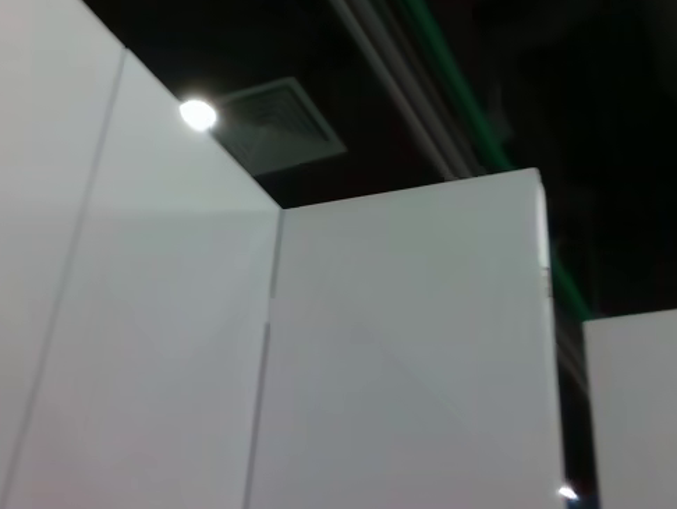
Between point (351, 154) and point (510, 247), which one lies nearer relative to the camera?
point (510, 247)

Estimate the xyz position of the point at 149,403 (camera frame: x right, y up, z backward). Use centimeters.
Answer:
(-20.6, -16.3, -92.0)

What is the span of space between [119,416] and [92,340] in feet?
0.275

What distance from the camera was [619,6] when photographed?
9.336 ft

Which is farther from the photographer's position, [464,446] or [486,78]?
[486,78]

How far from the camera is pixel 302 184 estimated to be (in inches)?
132.73

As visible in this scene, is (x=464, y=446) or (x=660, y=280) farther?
(x=660, y=280)

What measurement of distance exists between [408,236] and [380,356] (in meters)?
0.183

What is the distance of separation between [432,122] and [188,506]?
2.055m

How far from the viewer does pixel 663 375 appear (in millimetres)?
1519

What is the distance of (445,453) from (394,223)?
0.340 meters

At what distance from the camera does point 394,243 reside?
3.892 feet

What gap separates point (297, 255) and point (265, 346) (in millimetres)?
146

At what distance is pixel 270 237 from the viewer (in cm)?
123.7

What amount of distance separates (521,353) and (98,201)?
20.91 inches

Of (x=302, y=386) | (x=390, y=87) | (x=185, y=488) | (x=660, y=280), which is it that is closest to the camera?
(x=185, y=488)

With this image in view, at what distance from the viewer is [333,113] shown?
3030 mm

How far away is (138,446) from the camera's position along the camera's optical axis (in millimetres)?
891

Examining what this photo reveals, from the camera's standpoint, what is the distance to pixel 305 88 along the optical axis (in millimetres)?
2922

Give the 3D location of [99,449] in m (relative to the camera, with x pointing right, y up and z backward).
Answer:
(-0.237, -0.194, -0.838)

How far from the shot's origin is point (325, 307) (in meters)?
1.167

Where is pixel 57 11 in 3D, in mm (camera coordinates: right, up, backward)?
(-305, 264, -908)

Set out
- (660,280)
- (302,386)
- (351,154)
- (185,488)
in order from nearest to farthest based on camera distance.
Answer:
(185,488) → (302,386) → (351,154) → (660,280)
